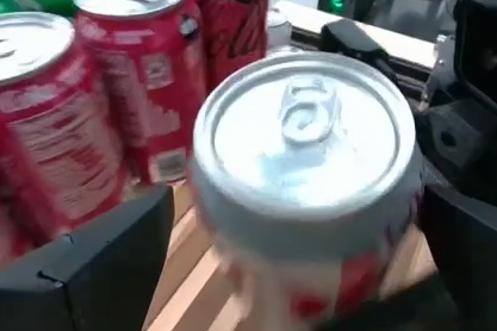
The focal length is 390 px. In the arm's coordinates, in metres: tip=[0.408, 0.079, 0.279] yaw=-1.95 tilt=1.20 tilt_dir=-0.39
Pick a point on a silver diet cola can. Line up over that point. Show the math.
Silver diet cola can: pixel (305, 164)
Spot straight below the gripper: (300, 203)
Gap right in the picture ≈ -0.001 m
Gap up in the picture ≈ -0.007 m, after correcting for the viewing angle (in raw pixels, the point is above the landing spot)
Picture right, in the arm's axes = (cos(yaw), sin(yaw)) = (cos(-1.95), sin(-1.95)) = (-0.370, -0.929)
Picture up, in the arm's axes = (-sin(yaw), cos(yaw)) = (0.929, -0.370)
Move = gap right × picture right + gap up × picture up = -0.001 × (-0.370, -0.929) + (-0.007) × (0.929, -0.370) = (-0.006, 0.004) m
Goal = tip + move = (0.408, 0.079) + (-0.006, 0.004) = (0.402, 0.083) m
Length of the move = √((-0.006)² + 0.004²) = 0.007 m
Lined up before the move (within 0.02 m)? 0.007 < 0.02, so yes
